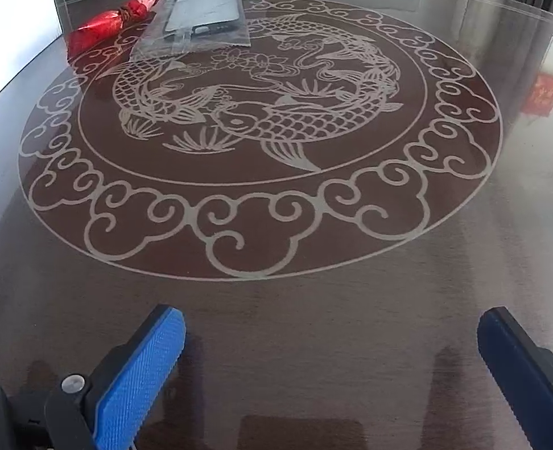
> Checking: how far is the spot at pixel (513, 360) from my camera right now (mm)? A rough figure will do.
I'd say 75 mm.
> Which one's nearer, the spot at pixel (475, 231) or the spot at pixel (400, 379)?
Going with the spot at pixel (400, 379).
> Report the depth value at the spot at pixel (120, 404). (Unit: mm) A rough figure will do.
It's about 72 mm away.
> I want the one farther from the camera, the spot at pixel (228, 435) or the spot at pixel (198, 283).
Looks like the spot at pixel (198, 283).
> How far off is the spot at pixel (55, 371) from whoever took this picture (mm)? A rough figure will do.
It's about 116 mm away.
